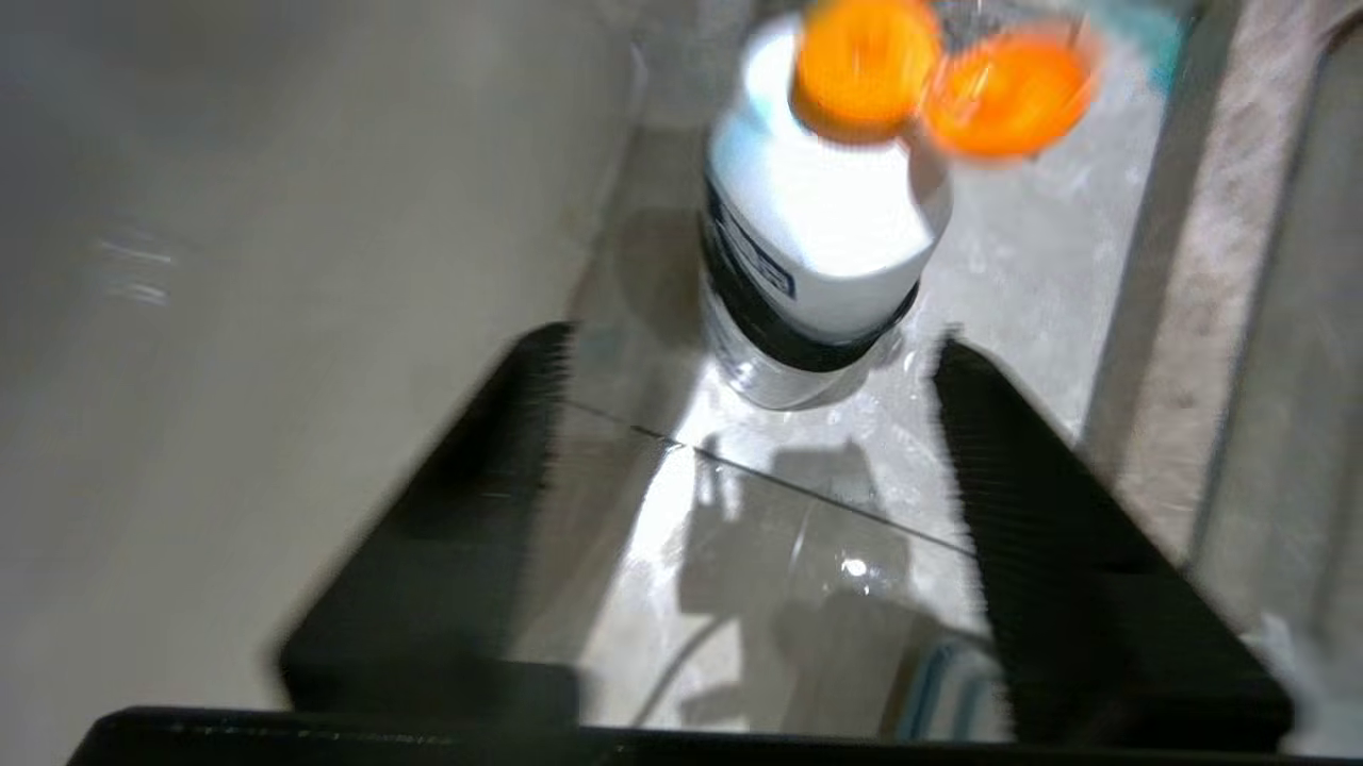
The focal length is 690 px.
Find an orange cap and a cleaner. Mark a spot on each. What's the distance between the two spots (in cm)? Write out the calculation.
Orange cap: at (868, 60), depth ≈ 13.8 cm
Cleaner: at (816, 235), depth ≈ 16.9 cm
Difference in the image plane ≈ 2.9 cm
Depth difference = 16.9 - 13.8 = 3.1 cm
Distance = √(difference in the image plane² + depth difference²) = √(2.9² + 3.1²) = 4.2 cm
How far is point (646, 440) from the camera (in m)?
0.397
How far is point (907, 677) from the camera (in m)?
0.370
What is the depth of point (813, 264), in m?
0.177
